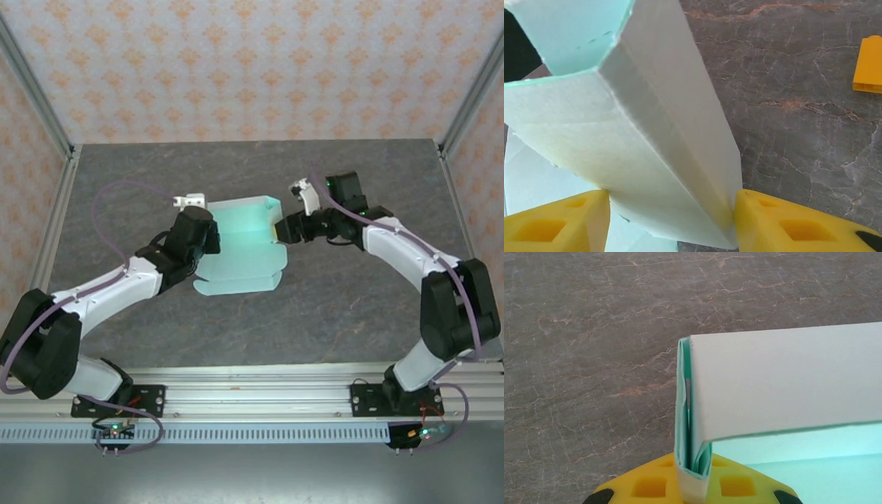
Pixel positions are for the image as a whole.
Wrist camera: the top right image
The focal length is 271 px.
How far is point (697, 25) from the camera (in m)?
0.322
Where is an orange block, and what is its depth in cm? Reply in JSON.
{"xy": [871, 65], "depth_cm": 19.8}
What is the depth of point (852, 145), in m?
0.199
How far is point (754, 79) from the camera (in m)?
0.259
